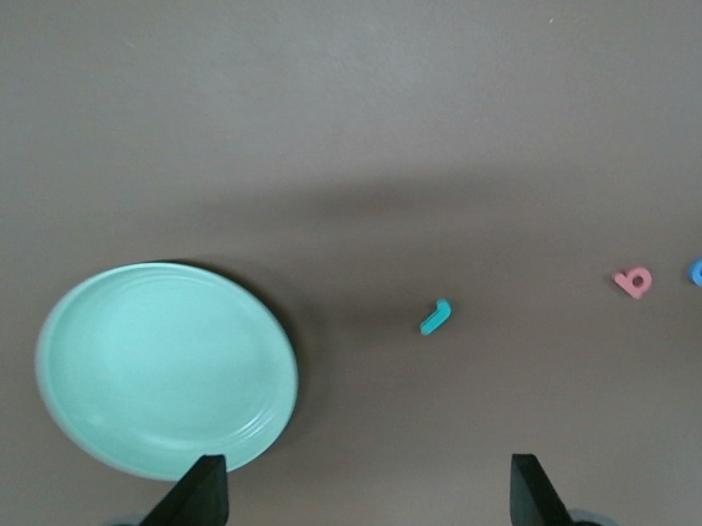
Looking at the picture, what's the actual width of the green plate located at x=166, y=367?
A: 11.4 cm
B: 20.1 cm
B
Estimate the camera's range to the green plate located at x=166, y=367.
A: 40.5 cm
B: 62.9 cm
C: 97.9 cm
A
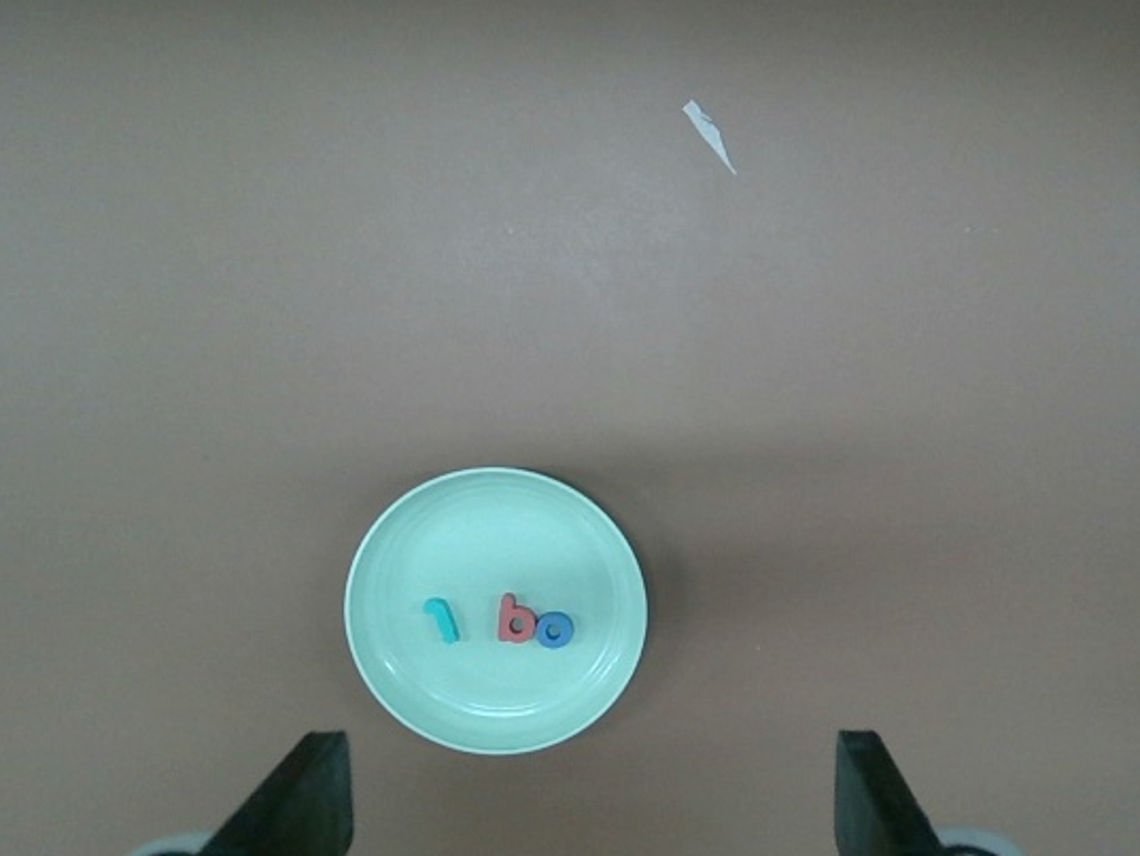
Estimate the camera's range to the green plate located at x=482, y=534.
A: 55.3 cm
B: 137.0 cm
C: 87.1 cm
A
